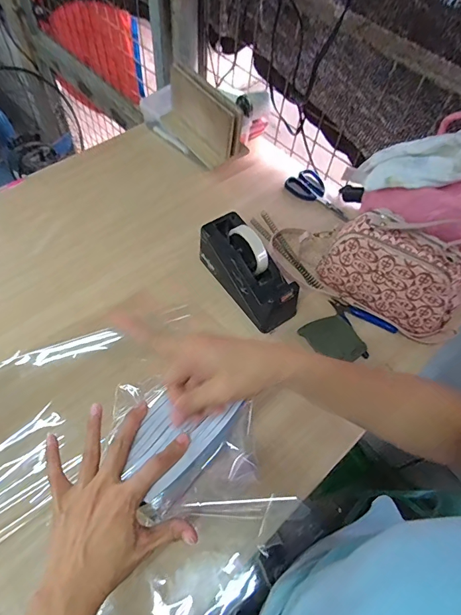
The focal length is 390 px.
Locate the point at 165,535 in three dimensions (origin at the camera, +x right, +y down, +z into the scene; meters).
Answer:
(-0.057, 0.202, 0.341)

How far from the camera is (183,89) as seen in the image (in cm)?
82.6

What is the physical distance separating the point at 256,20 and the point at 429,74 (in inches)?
16.41

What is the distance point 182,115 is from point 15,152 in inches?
20.03

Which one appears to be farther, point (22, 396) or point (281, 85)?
point (281, 85)

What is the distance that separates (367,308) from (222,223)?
12.21 inches

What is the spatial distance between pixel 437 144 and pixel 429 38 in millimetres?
168

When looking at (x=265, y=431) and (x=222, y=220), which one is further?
(x=222, y=220)

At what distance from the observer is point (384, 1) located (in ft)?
2.22

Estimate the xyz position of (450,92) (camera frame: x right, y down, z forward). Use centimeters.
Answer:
(37.4, -36.5, 68.7)

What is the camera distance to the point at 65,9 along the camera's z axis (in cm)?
141.6

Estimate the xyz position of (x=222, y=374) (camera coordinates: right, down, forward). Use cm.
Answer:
(-0.7, 5.8, 33.5)

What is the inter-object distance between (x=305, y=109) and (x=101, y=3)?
30.79 inches

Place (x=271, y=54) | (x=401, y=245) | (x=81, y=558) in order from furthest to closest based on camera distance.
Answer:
(x=271, y=54) → (x=401, y=245) → (x=81, y=558)

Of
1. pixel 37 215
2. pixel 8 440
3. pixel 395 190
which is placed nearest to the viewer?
pixel 8 440

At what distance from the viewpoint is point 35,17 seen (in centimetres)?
163.6

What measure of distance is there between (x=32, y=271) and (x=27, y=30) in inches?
63.13

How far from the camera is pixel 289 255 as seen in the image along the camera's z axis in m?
0.81

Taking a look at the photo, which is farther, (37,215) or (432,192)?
(37,215)

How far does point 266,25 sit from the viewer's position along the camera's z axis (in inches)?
34.47

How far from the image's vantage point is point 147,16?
3.336ft

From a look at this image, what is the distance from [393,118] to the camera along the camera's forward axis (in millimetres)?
791

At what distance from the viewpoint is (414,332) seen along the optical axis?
70.9cm
